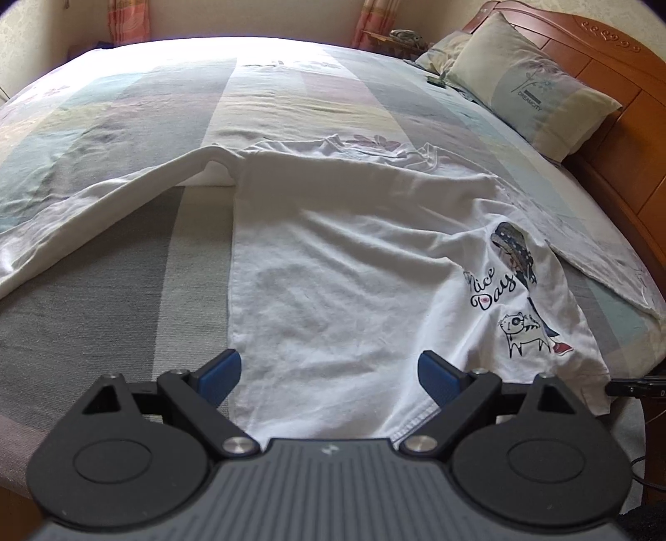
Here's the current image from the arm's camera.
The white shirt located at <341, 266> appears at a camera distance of 28.3 cm.
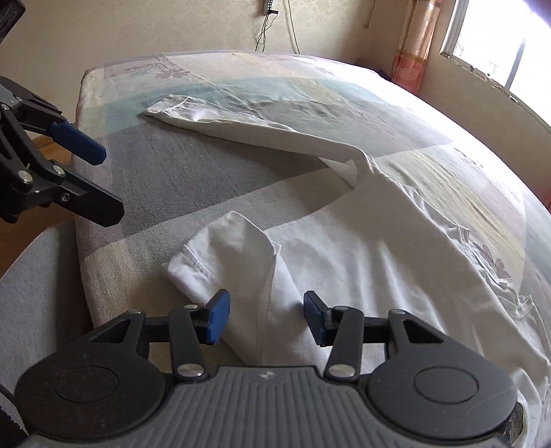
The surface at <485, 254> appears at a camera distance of 29.7 cm.
